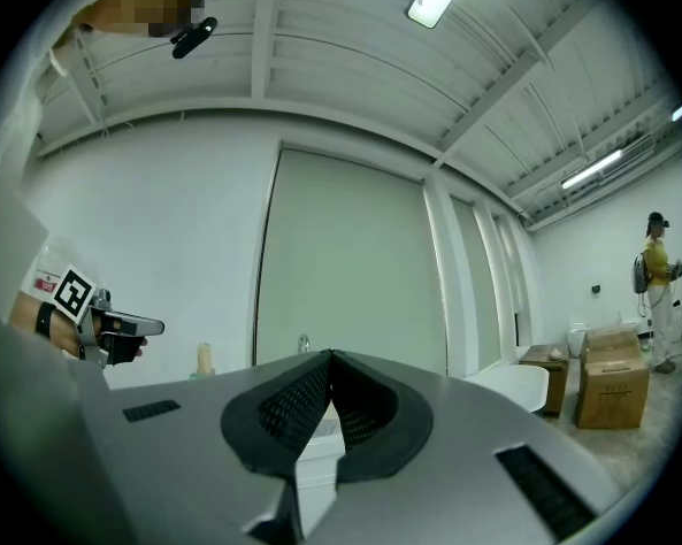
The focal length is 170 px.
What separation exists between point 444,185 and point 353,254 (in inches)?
56.97

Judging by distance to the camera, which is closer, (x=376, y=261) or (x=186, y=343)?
(x=186, y=343)

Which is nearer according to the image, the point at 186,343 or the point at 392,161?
the point at 186,343

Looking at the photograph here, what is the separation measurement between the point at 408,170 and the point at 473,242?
1194 millimetres

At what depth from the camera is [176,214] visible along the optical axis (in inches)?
29.46

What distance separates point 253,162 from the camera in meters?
0.988

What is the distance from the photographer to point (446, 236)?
150.0 cm

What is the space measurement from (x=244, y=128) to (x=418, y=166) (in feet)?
5.597

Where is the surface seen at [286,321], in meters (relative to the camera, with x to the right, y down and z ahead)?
(-0.319, 0.291, 0.984)

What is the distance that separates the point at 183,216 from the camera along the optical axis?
0.762 m

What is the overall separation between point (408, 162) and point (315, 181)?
1028mm

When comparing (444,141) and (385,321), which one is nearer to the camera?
(385,321)

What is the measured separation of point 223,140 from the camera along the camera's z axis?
0.951m

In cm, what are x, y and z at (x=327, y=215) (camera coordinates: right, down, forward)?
(-10.2, -42.8, 126.4)

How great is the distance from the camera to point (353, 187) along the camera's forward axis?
4.686 ft

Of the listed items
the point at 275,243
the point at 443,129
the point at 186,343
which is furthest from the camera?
the point at 443,129

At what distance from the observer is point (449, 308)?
4.613ft

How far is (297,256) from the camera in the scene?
1106mm

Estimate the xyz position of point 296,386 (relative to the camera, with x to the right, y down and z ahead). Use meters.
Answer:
(-0.021, 0.054, 0.072)

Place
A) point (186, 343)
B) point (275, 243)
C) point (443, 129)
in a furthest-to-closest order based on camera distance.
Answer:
point (443, 129) → point (275, 243) → point (186, 343)

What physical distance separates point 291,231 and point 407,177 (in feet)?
4.814

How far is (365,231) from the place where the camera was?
4.389ft

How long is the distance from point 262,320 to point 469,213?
272.4 cm
